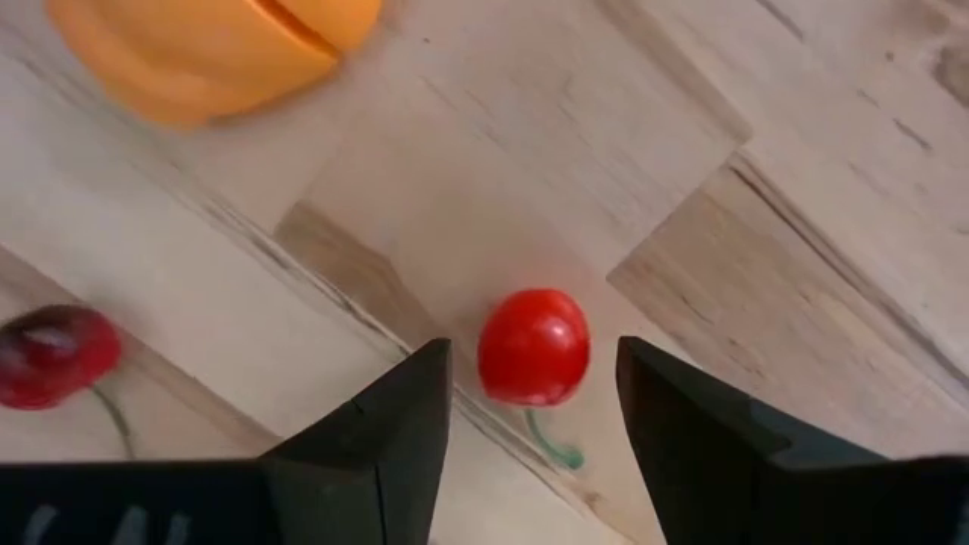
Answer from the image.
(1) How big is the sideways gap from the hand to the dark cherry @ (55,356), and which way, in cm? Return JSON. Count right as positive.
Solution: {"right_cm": -10.2}
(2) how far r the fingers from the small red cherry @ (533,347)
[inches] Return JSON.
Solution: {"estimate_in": 0.4}
